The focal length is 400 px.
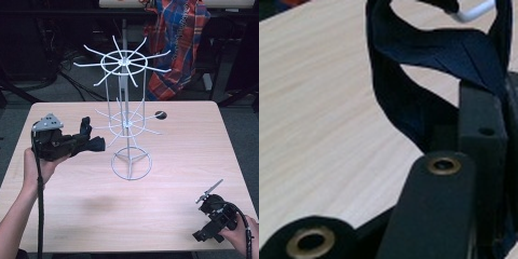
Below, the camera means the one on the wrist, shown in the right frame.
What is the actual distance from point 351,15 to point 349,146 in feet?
0.62

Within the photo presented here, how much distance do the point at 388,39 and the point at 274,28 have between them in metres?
0.38

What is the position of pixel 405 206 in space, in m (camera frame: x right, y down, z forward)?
(0.003, 0.013, 0.067)

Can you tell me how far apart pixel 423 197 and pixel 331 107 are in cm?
33.3

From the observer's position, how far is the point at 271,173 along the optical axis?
1.168ft

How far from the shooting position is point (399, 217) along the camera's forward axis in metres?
0.06

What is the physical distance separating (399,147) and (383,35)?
0.23 m

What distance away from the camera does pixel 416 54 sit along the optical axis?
0.12 metres

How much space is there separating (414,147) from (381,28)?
0.23 metres

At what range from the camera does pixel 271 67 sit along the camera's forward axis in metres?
0.44

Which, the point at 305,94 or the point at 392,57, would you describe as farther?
the point at 305,94

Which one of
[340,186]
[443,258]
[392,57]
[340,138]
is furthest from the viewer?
[340,138]

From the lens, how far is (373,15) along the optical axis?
133 millimetres

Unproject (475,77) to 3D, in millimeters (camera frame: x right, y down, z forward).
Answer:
(25, -15, 112)

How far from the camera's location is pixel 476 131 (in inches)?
3.33

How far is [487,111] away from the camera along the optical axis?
0.307ft

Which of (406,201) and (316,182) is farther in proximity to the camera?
(316,182)

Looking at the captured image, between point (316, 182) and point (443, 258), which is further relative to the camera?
point (316, 182)

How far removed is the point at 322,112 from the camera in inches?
15.42

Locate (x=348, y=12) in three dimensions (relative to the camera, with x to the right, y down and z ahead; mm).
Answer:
(-47, -141, 489)

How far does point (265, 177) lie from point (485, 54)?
0.28 m

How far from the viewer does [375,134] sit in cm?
37.0

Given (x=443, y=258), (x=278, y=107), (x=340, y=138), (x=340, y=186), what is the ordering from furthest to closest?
(x=278, y=107) > (x=340, y=138) > (x=340, y=186) > (x=443, y=258)
